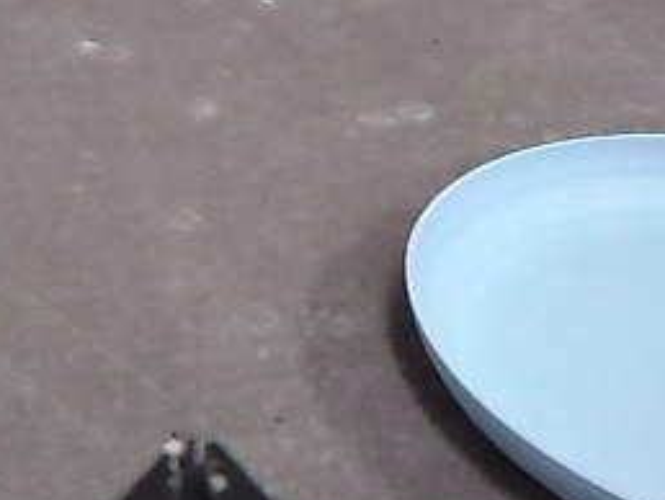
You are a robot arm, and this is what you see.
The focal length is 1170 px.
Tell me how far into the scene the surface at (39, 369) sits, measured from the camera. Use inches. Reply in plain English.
The distance from the camera to the surface at (39, 369) is 12.7 inches.
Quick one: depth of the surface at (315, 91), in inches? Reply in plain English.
Relative to the camera, the surface at (315, 91) sits at a depth of 19.5 inches.
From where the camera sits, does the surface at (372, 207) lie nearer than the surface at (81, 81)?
Yep.
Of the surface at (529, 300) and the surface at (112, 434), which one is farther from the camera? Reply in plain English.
Depth comparison of the surface at (112, 434) and the surface at (529, 300): the farther is the surface at (529, 300).
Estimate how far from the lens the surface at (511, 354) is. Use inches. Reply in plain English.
The surface at (511, 354) lies at roughly 13.5 inches from the camera.
